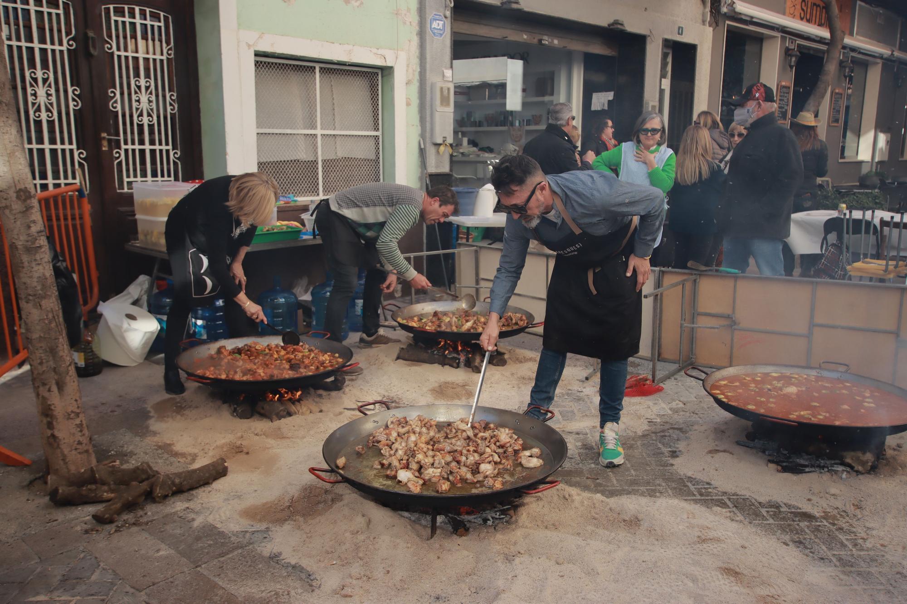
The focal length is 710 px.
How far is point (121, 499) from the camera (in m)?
3.691
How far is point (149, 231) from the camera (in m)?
6.555
